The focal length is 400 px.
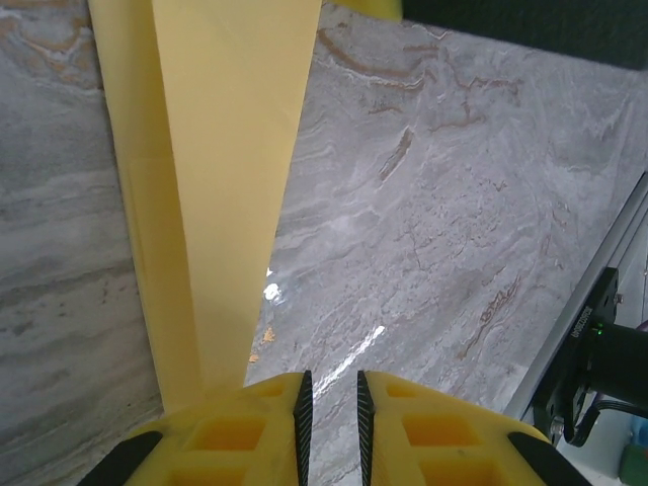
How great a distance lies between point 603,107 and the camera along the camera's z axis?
1.047 feet

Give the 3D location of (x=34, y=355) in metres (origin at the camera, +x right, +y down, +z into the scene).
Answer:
(-0.057, 0.022, 0.076)

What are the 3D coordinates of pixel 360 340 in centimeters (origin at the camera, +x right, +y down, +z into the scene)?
(1.2, 3.5, 14.4)

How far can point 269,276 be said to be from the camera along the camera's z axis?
112 mm

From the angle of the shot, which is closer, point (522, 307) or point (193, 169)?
point (193, 169)

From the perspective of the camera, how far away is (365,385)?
0.080 metres

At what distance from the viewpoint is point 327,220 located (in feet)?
0.407

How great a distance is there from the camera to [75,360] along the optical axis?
0.081 metres

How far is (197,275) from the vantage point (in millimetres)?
75

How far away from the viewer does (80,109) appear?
7.5 centimetres

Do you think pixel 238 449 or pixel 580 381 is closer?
pixel 238 449

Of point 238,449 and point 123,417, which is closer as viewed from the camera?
point 238,449

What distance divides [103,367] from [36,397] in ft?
0.040

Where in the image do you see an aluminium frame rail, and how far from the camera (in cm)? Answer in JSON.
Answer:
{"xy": [573, 306], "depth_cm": 33.9}

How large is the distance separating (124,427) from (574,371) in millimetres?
356

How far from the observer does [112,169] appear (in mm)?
80

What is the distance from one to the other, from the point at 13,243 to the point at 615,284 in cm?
48.7

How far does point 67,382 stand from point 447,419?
0.246 ft
